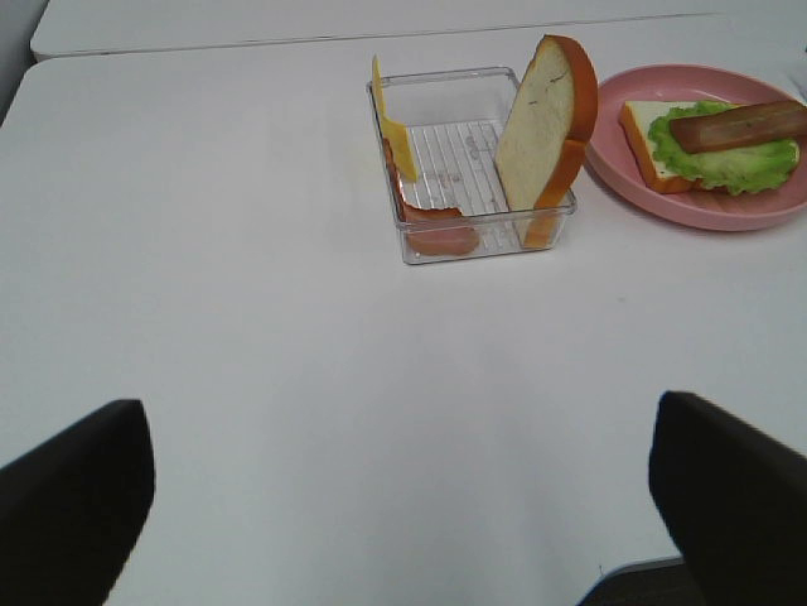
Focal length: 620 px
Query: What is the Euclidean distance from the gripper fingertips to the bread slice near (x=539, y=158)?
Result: 371 mm
